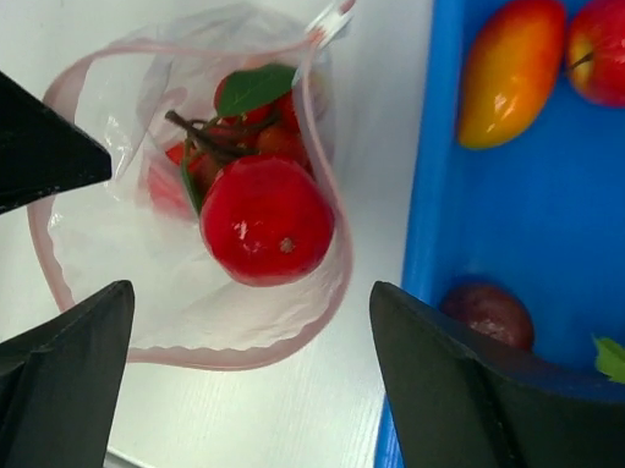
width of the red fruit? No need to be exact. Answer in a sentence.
Width-wise, the red fruit comes in at 72 mm.
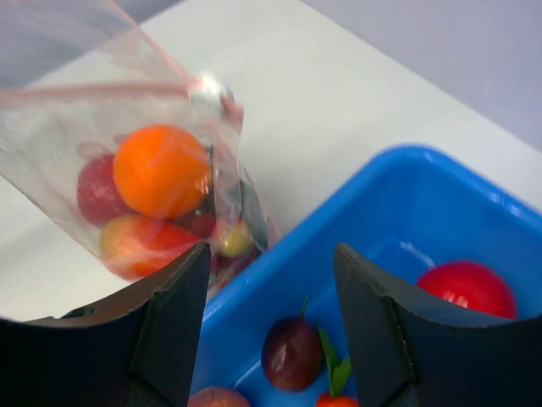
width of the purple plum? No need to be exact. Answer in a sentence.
Width-wise, the purple plum comes in at 56 mm.
